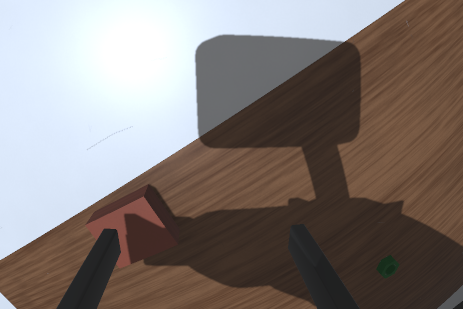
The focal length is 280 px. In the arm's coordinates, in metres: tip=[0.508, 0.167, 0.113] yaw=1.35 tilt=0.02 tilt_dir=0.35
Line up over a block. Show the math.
Block: pixel (137, 225)
Where the gripper would land: (202, 205)
Error right in the picture: about -0.028 m
Error up in the picture: about -0.003 m
Picture right, in the arm's axes = (cos(yaw), sin(yaw)) = (cos(1.35), sin(1.35)) = (0.219, 0.976)
Picture up, in the arm's axes = (-sin(yaw), cos(yaw)) = (-0.976, 0.219)
Move = error right * picture right + error up * picture up = -0.028 * (0.219, 0.976) + (-0.003) * (-0.976, 0.219) = (-0.003, -0.028) m
Target = tip + move = (0.508, 0.167) + (-0.003, -0.028) = (0.505, 0.139) m
Distance to move = sqrt((-0.003)^2 + (-0.028)^2) = 0.028 m
Lined up already (within 0.02 m)? 0.028 >= 0.02, so no
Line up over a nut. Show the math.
Nut: pixel (385, 263)
Where the gripper would land: (202, 205)
Error right in the picture: about 0.111 m
Error up in the picture: about -0.052 m
Picture right, in the arm's axes = (cos(yaw), sin(yaw)) = (cos(1.35), sin(1.35)) = (0.219, 0.976)
Picture up, in the arm's axes = (-sin(yaw), cos(yaw)) = (-0.976, 0.219)
Move = error right * picture right + error up * picture up = 0.111 * (0.219, 0.976) + (-0.052) * (-0.976, 0.219) = (0.075, 0.097) m
Target = tip + move = (0.508, 0.167) + (0.075, 0.097) = (0.583, 0.264) m
Distance to move = sqrt(0.075^2 + 0.097^2) = 0.123 m
Lined up already (within 0.02 m)? 0.123 >= 0.02, so no
